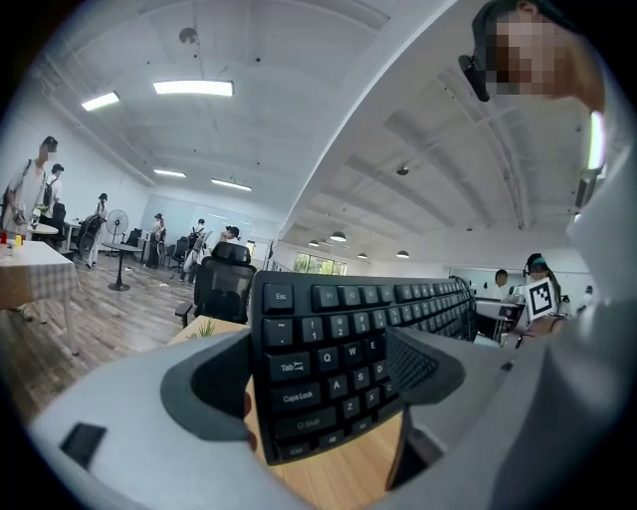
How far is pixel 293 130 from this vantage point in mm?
2515

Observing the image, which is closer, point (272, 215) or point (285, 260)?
point (272, 215)

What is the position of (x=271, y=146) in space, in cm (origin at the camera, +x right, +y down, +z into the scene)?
(-114.4, -264.7, 307.9)

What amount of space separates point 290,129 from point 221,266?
2.972 meters

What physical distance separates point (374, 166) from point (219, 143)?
400.8 centimetres

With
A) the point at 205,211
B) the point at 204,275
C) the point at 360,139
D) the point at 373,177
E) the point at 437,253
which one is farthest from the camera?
the point at 437,253

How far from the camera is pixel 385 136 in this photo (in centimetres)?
218.5

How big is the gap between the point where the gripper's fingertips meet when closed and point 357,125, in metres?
1.241

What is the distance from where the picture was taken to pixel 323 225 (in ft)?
23.290

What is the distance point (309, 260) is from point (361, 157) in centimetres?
527.5

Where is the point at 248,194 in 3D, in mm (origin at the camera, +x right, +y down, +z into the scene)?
(-2534, -2216, 4915)

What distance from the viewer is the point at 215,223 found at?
440.9 cm

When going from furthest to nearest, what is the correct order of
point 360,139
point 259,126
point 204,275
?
point 259,126 → point 204,275 → point 360,139

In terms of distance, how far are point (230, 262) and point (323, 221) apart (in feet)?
19.048

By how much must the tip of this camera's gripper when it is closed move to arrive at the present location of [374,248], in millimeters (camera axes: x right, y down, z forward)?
(3065, -457, 7777)

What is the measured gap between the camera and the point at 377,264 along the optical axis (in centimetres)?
777.2

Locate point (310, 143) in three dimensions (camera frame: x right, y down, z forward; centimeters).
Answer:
(-18.5, -246.6, 284.7)

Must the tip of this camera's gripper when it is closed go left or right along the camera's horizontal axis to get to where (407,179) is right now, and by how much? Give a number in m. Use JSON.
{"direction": "right", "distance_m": 2.197}

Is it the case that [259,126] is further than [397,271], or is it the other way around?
[397,271]

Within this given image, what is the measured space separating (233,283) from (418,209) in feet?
17.561

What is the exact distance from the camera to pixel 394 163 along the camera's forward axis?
2.811 m

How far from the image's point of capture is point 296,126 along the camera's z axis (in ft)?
7.801

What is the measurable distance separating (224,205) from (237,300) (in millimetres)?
4716

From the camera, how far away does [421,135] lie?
5.905ft

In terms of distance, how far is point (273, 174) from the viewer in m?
4.291

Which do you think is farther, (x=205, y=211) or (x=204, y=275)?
(x=205, y=211)

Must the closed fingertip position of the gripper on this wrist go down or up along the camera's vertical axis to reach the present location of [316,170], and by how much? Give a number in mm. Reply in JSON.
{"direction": "up", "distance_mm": 980}
